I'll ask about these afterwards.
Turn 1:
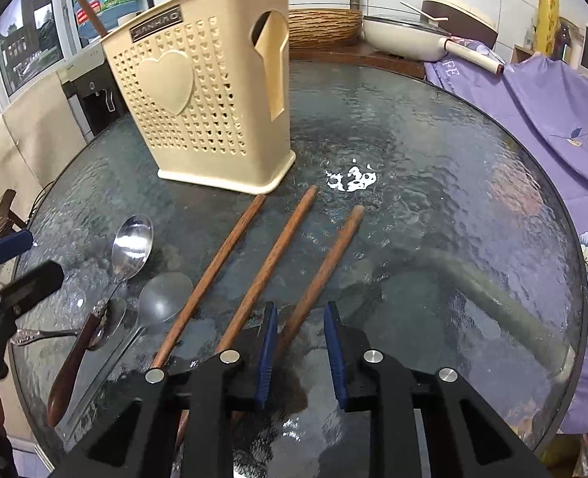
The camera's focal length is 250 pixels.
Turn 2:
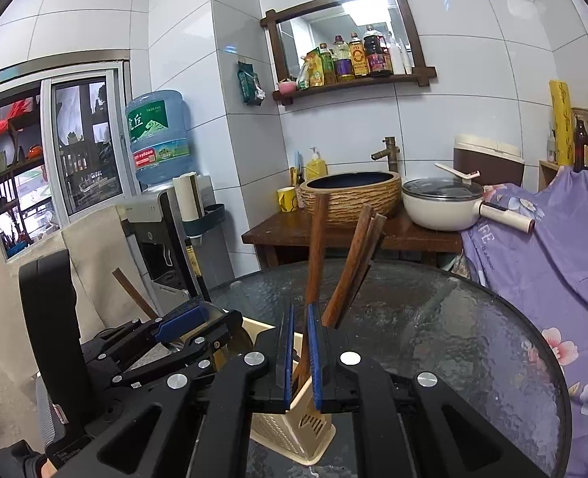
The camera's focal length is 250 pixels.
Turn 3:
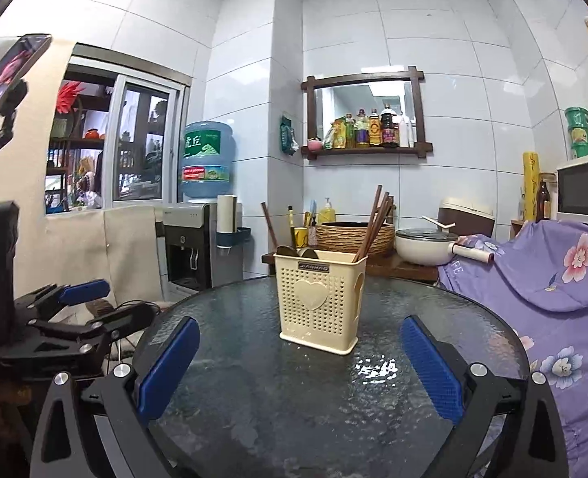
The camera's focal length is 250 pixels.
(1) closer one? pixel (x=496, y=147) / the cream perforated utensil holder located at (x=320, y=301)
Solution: the cream perforated utensil holder located at (x=320, y=301)
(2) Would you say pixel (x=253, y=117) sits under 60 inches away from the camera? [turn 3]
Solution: yes
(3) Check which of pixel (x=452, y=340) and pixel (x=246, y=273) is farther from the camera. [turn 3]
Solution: pixel (x=246, y=273)
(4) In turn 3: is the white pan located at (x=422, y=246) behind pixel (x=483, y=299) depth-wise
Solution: yes
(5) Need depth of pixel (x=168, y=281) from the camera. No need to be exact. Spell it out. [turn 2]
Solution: forty-one inches
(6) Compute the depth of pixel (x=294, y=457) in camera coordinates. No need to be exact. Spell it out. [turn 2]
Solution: eight inches
